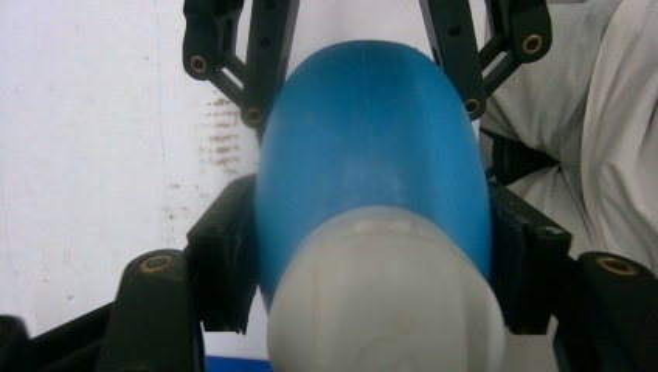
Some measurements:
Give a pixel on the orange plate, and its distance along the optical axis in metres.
not found

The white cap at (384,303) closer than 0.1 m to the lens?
yes

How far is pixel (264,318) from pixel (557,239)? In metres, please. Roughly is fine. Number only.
0.32

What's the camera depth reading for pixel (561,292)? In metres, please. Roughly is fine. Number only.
0.07

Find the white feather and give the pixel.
not in this picture

